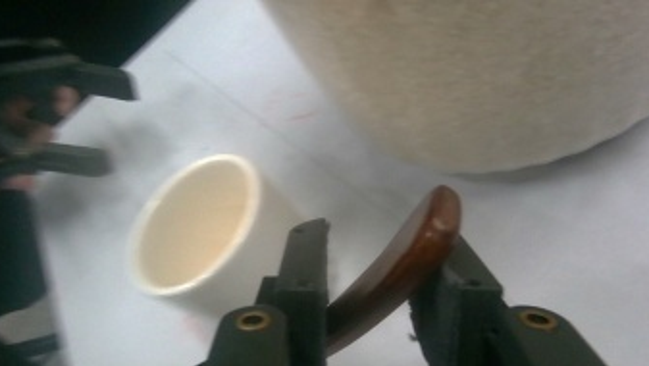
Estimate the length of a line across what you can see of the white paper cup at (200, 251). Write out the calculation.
Actual span: about 5.5 cm
Edge pixels: (167, 297), (259, 173)
Apparent span = sqrt((259 - 167)^2 + (297 - 173)^2) = 154 px
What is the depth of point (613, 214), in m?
0.16
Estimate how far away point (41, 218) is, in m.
0.38
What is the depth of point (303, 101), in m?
0.29
